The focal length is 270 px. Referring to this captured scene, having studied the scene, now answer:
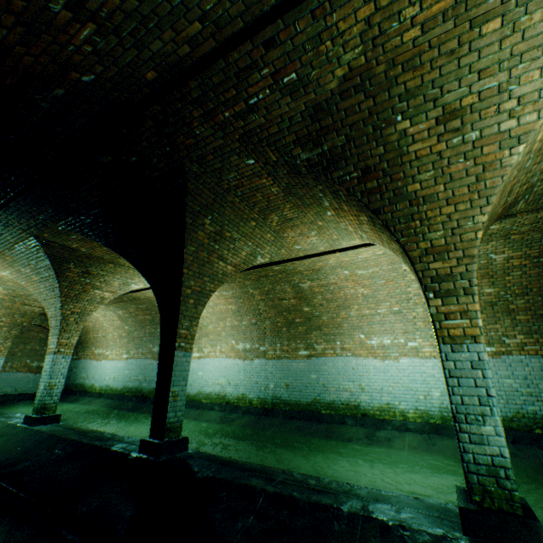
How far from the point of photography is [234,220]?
538cm

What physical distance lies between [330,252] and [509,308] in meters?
4.64

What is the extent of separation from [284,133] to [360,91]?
37.8 inches

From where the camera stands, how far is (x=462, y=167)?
3121 millimetres

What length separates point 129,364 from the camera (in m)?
13.7

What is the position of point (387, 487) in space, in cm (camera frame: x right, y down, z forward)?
(195, 363, 456)

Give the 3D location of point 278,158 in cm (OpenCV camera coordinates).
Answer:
(10, -158, 380)

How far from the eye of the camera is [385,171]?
11.2 feet

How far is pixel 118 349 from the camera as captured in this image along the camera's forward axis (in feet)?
47.4

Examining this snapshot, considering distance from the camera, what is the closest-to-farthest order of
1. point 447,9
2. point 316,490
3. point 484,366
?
point 447,9 → point 484,366 → point 316,490

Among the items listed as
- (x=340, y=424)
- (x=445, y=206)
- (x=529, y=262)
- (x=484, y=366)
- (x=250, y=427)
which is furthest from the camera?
(x=250, y=427)

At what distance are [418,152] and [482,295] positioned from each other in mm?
5651

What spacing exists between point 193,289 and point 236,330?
17.6 ft

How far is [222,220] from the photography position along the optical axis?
5.27 metres

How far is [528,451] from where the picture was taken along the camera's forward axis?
19.0ft

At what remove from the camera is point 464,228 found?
328 cm

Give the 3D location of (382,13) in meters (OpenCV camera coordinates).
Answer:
(0.91, -2.12, 2.23)

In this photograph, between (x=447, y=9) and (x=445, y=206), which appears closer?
(x=447, y=9)

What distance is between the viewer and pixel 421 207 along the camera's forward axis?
3.43 meters

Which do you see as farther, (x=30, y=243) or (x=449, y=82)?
(x=30, y=243)

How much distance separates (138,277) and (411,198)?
831cm

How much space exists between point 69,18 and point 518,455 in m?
9.66

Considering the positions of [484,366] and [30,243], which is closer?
[484,366]
